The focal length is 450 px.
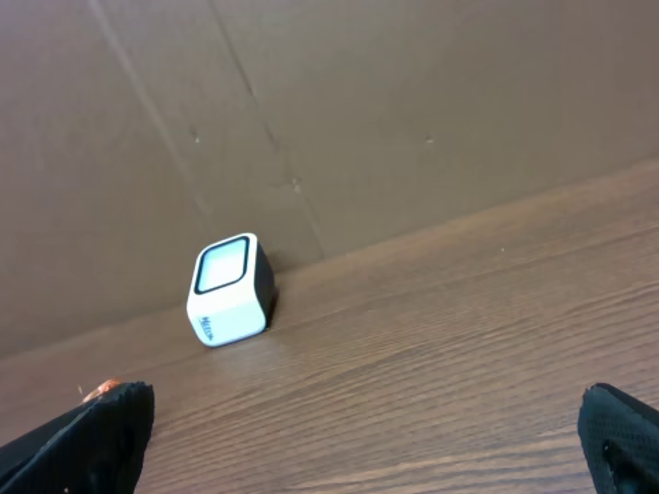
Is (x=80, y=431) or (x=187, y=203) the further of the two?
(x=187, y=203)

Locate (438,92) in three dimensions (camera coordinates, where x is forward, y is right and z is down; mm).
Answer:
(557, 140, -197)

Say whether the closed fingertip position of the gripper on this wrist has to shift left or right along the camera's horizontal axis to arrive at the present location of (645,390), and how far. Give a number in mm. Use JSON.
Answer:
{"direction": "right", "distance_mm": 201}

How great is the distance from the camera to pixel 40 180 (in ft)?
2.269

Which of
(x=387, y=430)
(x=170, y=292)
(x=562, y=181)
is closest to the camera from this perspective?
(x=387, y=430)

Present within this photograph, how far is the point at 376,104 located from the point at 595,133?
0.286 meters

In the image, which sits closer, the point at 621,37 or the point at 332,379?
the point at 332,379

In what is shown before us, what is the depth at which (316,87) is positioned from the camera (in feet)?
1.885

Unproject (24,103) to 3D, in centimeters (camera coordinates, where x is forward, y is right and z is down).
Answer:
(64.0, -41.8, -19.7)

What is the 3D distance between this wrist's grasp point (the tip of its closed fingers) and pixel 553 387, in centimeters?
27.2

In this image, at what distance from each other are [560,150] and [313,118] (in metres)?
0.330

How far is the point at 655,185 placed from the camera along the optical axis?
0.488 metres

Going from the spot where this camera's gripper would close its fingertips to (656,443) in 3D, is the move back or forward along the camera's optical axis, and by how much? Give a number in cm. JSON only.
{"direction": "back", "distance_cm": 2.8}

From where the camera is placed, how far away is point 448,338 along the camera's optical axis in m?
0.402

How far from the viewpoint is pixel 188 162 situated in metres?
0.645

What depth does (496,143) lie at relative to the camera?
57.3 cm

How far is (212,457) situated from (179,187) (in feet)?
1.318

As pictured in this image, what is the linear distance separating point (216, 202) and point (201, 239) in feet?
0.227

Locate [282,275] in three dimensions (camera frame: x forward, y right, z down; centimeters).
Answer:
(68.6, -7.0, 4.3)

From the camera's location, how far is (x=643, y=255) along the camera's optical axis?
39.2 centimetres

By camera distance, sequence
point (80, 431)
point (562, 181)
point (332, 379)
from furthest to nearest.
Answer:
point (562, 181) → point (332, 379) → point (80, 431)

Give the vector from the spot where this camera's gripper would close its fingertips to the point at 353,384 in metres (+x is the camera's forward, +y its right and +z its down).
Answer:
(0.304, 0.015, 0.089)

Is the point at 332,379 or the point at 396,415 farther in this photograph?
the point at 332,379

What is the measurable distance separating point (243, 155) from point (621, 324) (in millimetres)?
494

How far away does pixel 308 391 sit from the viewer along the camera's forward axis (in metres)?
0.415

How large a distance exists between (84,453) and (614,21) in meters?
0.635

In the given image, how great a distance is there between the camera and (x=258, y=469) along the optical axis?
0.354 meters
